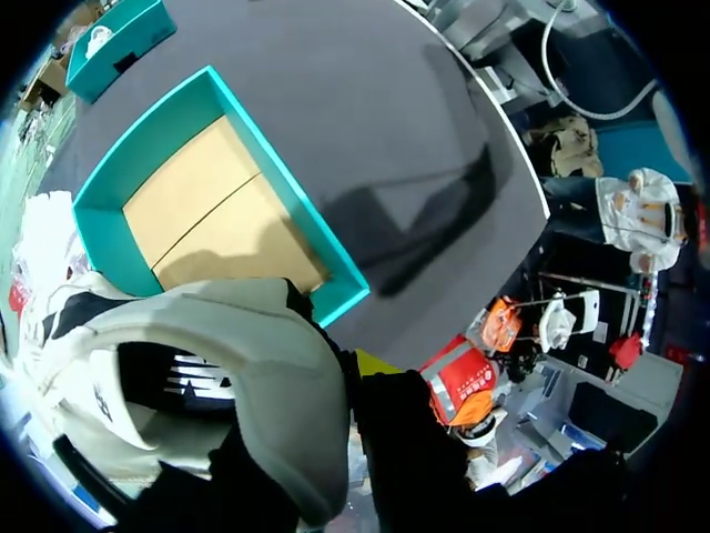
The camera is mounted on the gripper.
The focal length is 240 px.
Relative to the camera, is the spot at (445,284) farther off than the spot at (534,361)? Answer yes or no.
No
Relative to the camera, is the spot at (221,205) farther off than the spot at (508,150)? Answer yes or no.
No
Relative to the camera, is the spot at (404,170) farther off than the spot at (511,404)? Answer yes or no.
No
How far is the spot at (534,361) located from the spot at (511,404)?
~74.8 centimetres
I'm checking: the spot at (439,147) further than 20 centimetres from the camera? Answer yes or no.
Yes
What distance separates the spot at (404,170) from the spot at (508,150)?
About 36.5 centimetres, straight-line.
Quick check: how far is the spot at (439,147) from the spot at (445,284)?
That's roughly 28.9 centimetres.
